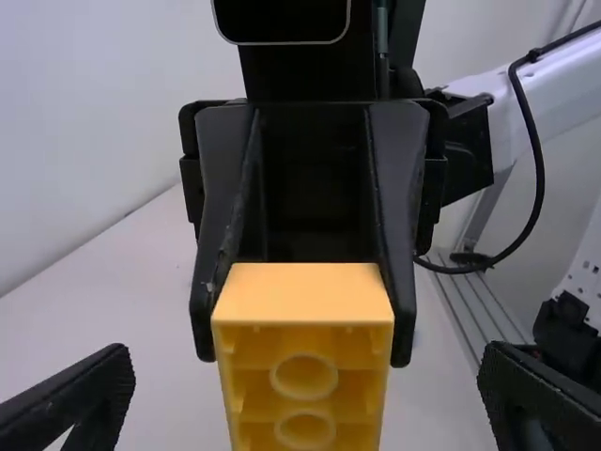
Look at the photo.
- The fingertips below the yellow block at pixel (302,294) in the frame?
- Yes
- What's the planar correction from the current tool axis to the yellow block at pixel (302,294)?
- Left 0.1 inches, then up 1.3 inches
